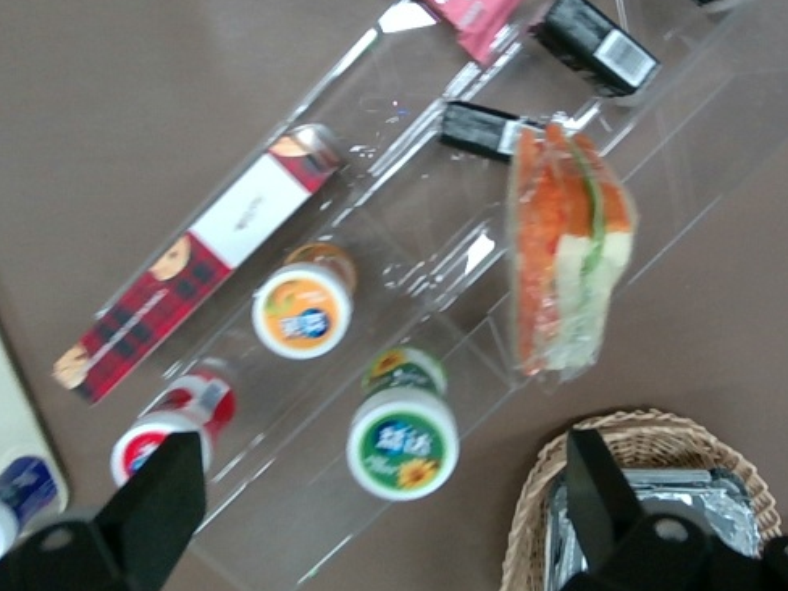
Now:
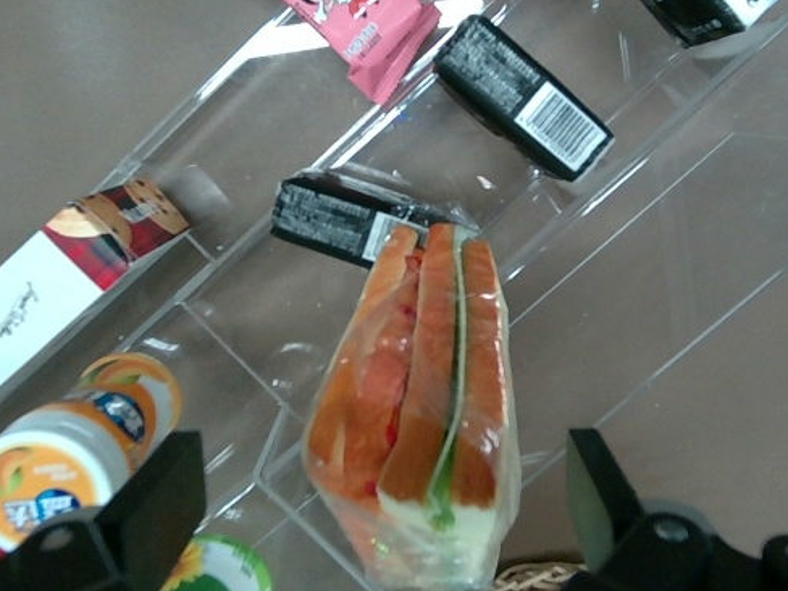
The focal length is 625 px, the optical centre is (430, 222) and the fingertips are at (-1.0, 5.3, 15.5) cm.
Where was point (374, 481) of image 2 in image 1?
[559, 232]
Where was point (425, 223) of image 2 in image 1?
[538, 126]
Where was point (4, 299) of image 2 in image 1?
[240, 203]
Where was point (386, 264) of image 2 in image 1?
[524, 148]
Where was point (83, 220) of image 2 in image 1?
[294, 144]
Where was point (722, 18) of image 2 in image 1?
out of view
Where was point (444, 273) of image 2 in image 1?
[565, 147]
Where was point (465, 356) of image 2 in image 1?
[594, 179]
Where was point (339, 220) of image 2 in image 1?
[484, 126]
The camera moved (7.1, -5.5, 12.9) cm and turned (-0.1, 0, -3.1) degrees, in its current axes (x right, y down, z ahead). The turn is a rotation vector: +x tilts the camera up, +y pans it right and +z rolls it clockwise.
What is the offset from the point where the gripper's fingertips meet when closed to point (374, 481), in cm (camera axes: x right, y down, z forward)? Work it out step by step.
Same point in image 1: (559, 232)
Lens distortion: small
Corrected for the turn = (559, 232) rotated by (0.1, 0, 3.1) degrees = (558, 238)
Shift in y = 238 − 481 = -243 px
Pixels from centre = 238 − 222 = 16 px
Depth = (focal length × move down − pixels from centre × move ahead) ÷ shift = (625 × (-5.5) − 16 × 12.9) ÷ (-243) = (-3437.5 − 206.4) ÷ (-243) = -3643.9 ÷ (-243) = 15.0 cm
Right of the camera = (x − centre x) × depth ÷ focal length = (374 − 430) × 15.0 ÷ 625 = -1.3 cm
Down from the camera = (y − centre y) × depth ÷ focal length = (481 − 222) × 15.0 ÷ 625 = 6.2 cm
From the fingertips = (right, down, depth) − fingertips = (-1.3, 6.2, 15.0) − (-1.0, 5.3, 15.5) = (-0.3, 0.9, -0.5) cm
Between the fingers? yes
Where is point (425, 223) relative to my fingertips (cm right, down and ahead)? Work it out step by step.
Same point in image 1: (538, 126)
Lens distortion: small
Corrected for the turn = (538, 126) rotated by (0.1, 0, 3.1) degrees = (543, 131)
Shift in x = 543 − 425 = 118 px
Pixels from centre = 543 − 430 = 113 px
Depth = (focal length × move right − pixels from centre × move ahead) ÷ shift = (625 × 7.1 − 113 × 12.9) ÷ 118 = (4437.5 − 1457.7) ÷ 118 = 2979.8 ÷ 118 = 25.3 cm
Right of the camera = (x − centre x) × depth ÷ focal length = (425 − 430) × 25.3 ÷ 625 = -0.2 cm
Down from the camera = (y − centre y) × depth ÷ focal length = (223 − 222) × 25.3 ÷ 625 = 0.0 cm
From the fingertips = (right, down, depth) − fingertips = (-0.2, 0.0, 25.3) − (-1.0, 5.3, 15.5) = (0.8, -5.3, 9.8) cm
Between the fingers? no
